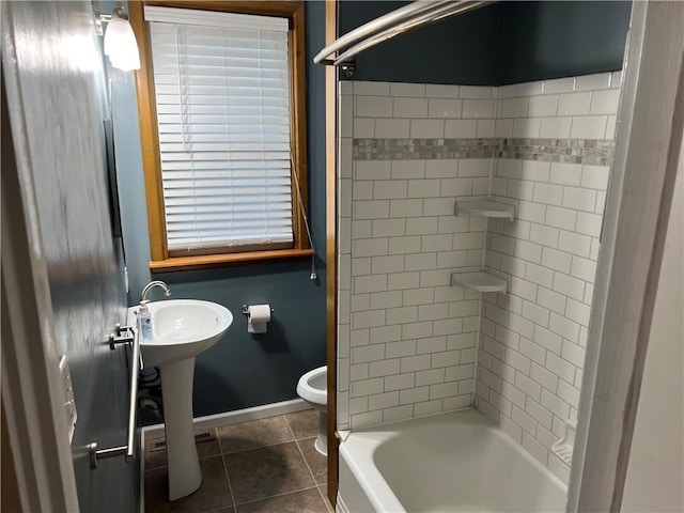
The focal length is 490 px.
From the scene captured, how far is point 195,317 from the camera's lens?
2.56 m

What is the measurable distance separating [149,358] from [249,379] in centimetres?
98

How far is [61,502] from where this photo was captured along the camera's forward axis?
56 cm

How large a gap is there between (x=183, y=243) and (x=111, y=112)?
76 cm

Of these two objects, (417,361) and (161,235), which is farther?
(161,235)

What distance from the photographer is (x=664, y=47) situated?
429mm

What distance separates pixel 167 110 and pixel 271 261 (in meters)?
0.99

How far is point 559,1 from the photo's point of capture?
65.4 inches

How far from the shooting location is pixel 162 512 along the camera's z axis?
7.47 ft

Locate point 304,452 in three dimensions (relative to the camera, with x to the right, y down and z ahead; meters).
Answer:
(-0.21, 1.10, 2.72)

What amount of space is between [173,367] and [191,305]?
410mm

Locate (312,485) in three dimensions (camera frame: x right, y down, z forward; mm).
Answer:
(-149, 1161, 2467)

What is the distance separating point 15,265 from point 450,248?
5.83ft

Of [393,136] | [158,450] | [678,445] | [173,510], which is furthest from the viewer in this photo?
[158,450]

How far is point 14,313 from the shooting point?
473mm

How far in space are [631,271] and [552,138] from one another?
140 cm

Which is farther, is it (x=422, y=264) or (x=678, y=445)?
(x=422, y=264)

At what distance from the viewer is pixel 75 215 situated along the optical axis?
0.91 metres

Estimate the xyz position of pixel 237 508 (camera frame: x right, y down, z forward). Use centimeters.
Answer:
(-49, 119, 230)

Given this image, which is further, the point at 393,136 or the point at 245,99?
the point at 245,99

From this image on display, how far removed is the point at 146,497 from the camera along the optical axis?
93.0 inches

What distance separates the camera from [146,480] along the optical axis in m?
2.47

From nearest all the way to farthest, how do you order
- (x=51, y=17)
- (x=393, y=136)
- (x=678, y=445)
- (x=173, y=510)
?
(x=678, y=445), (x=51, y=17), (x=393, y=136), (x=173, y=510)
